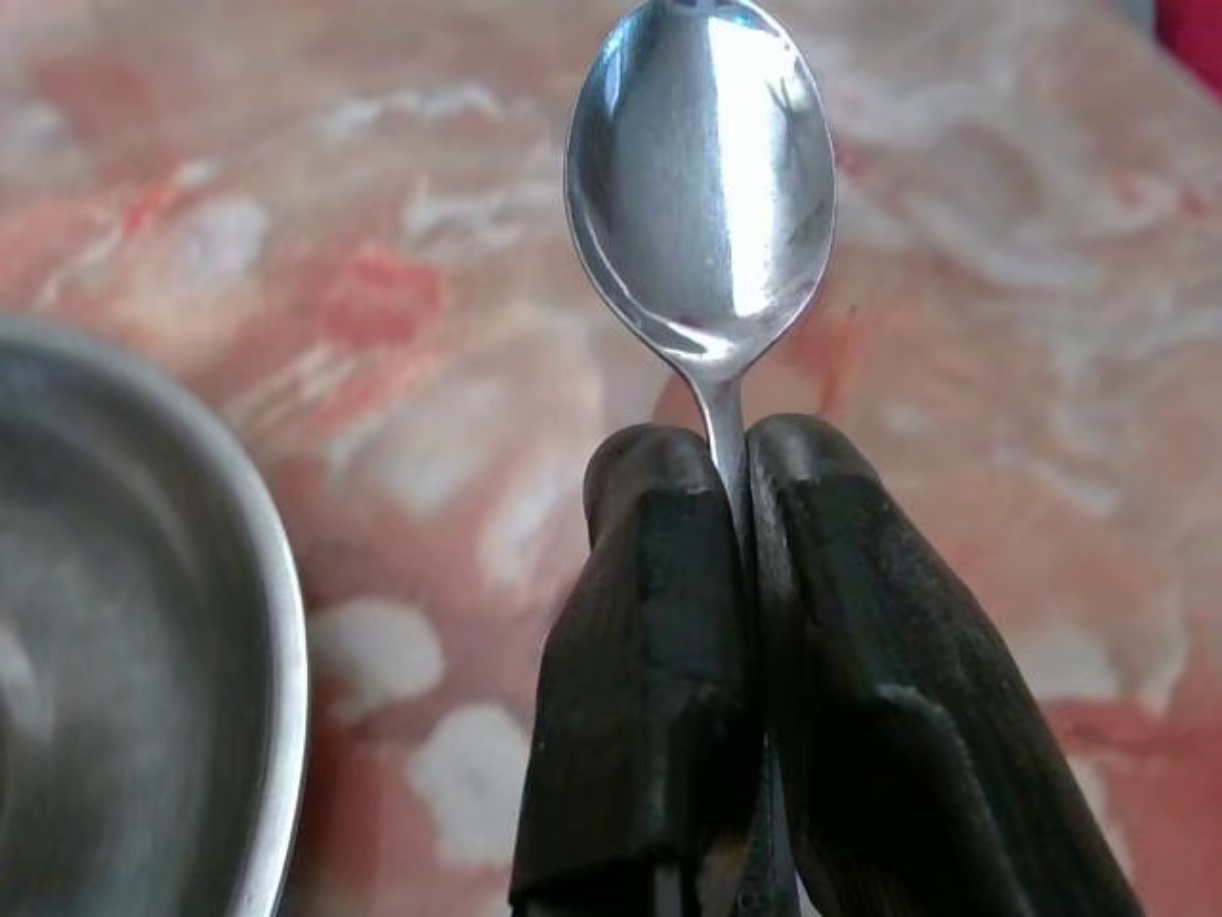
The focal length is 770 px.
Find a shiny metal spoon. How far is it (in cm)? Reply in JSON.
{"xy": [697, 163], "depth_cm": 11.0}
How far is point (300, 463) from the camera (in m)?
0.186
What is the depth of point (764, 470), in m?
0.081
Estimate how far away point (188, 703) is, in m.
0.137
